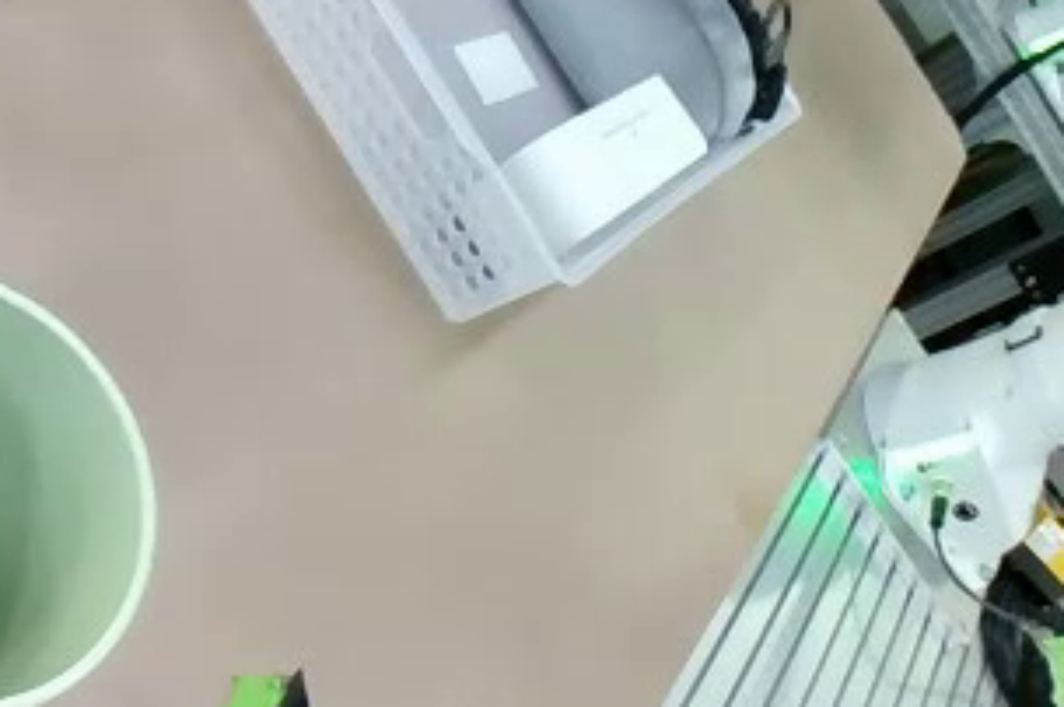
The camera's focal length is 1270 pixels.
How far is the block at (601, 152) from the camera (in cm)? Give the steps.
Real span ≈ 4.9 cm
Opposite edges: (578, 116), (636, 208)
Span in pixels = √((636 − 578)² + (208 − 116)²) = 109 px
Depth = focal length × real span ÷ span in pixels = 1270 × 4.9 ÷ 109 = 57.1 cm
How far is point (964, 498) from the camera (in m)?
1.022
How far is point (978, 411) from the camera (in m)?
0.988
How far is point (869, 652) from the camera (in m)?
0.940
